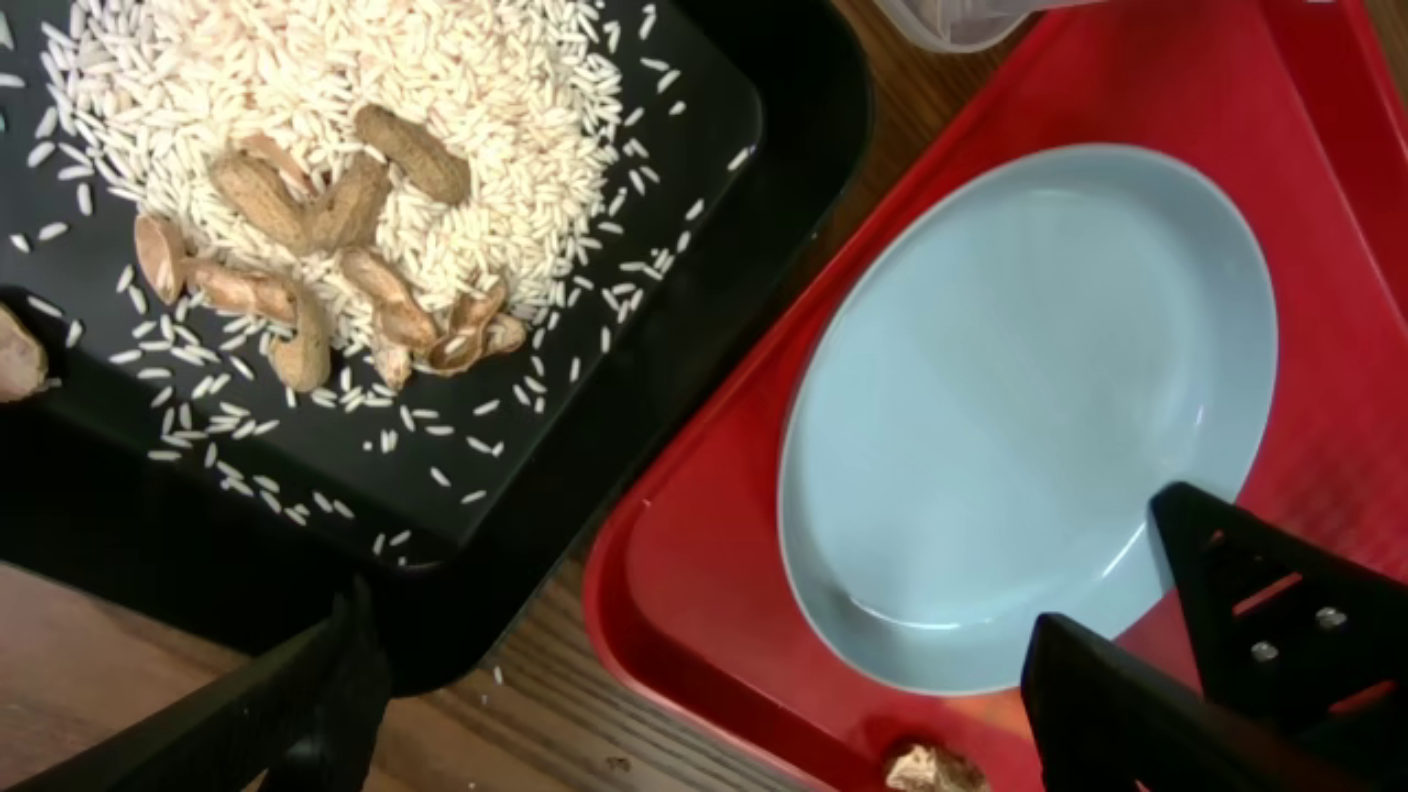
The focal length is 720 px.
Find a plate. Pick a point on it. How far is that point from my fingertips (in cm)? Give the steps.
Where the fingertips would meet: pixel (699, 650), depth ~ 9.5 cm
Plate: pixel (1039, 381), depth ~ 23.9 cm
Forward = object depth - fingertip depth = 23.9 - 9.5 = 14.4 cm
Right of the fingertips ~ 11.3 cm
Down from the fingertips ~ -3.9 cm
Distance = sqrt(forward**2 + right**2 + down**2) = sqrt(14.4**2 + 11.3**2 + (-3.9)**2) = 18.7 cm
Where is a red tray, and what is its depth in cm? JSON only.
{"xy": [1239, 84], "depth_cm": 22.5}
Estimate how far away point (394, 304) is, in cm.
17.0
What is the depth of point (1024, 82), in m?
0.204
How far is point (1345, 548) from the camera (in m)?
0.320
